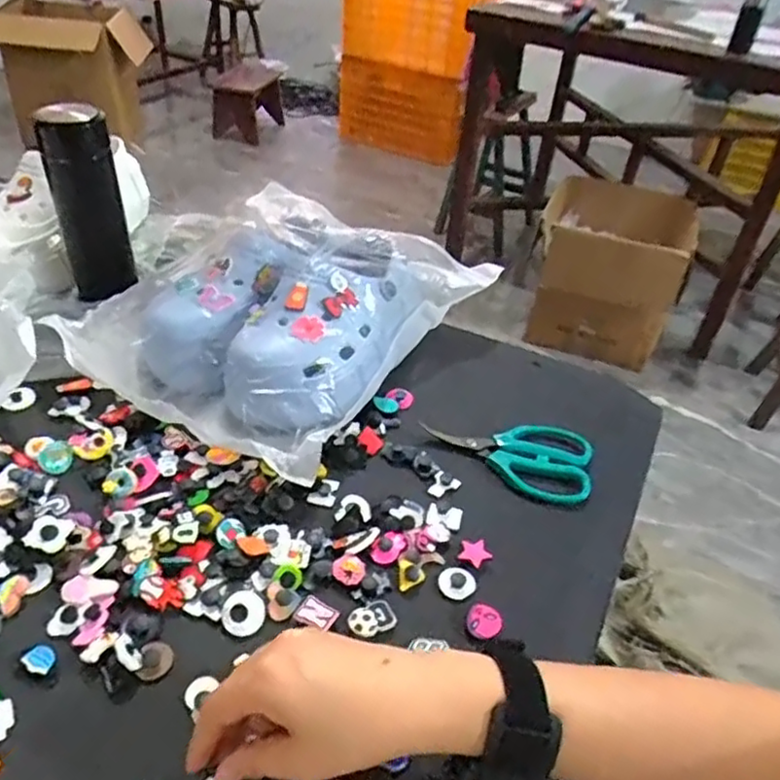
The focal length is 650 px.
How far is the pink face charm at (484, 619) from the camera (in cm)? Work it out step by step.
Endpoints: (483, 603), (483, 640)
True span ≈ 2.5 cm
Apparent span = 640 - 603 = 37 px
Distance from the camera = focal length × true span / apparent span = 650 × 2.5 / 37 = 43.9 cm
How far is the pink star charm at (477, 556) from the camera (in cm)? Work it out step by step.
Endpoints: (457, 556), (492, 556)
True span ≈ 2.6 cm
Apparent span = 492 - 457 = 35 px
Distance from the camera = focal length × true span / apparent span = 650 × 2.6 / 35 = 48.3 cm
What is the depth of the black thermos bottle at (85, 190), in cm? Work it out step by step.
Endpoints: (63, 102), (110, 297)
True span ≈ 20.0 cm
Apparent span = √((110 - 63)² + (297 - 102)²) = 201 px
Distance from the camera = focal length × true span / apparent span = 650 × 20.0 / 201 = 64.7 cm
